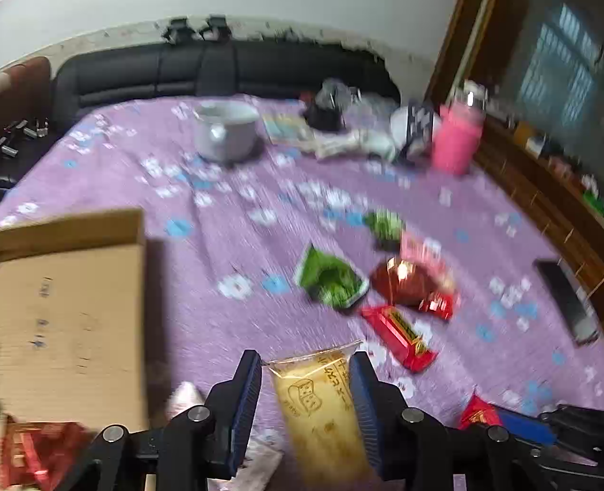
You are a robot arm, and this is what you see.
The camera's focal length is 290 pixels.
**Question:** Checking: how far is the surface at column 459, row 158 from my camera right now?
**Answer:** Roughly 482 mm.

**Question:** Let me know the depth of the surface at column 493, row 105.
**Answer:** Roughly 1128 mm.

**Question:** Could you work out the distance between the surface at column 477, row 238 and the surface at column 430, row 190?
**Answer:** Roughly 114 mm.

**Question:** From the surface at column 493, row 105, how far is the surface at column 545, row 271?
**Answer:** Roughly 1245 mm.

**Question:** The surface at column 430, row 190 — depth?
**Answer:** Roughly 435 mm.

